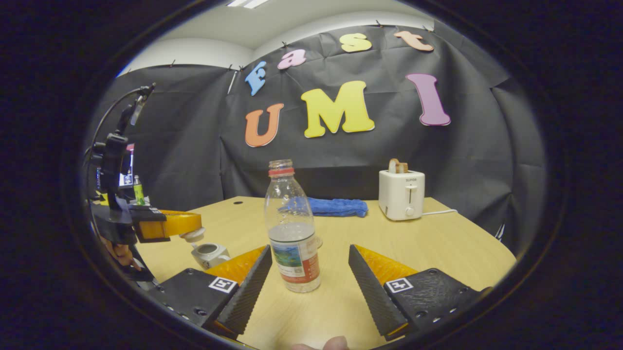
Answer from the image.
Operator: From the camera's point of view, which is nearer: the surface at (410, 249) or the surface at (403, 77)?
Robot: surface at (410, 249)
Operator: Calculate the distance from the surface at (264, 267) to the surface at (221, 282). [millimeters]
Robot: 55
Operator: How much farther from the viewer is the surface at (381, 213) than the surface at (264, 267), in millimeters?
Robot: 404
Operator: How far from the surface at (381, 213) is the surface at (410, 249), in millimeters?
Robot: 257
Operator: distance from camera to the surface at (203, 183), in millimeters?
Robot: 912
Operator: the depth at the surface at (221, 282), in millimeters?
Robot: 61
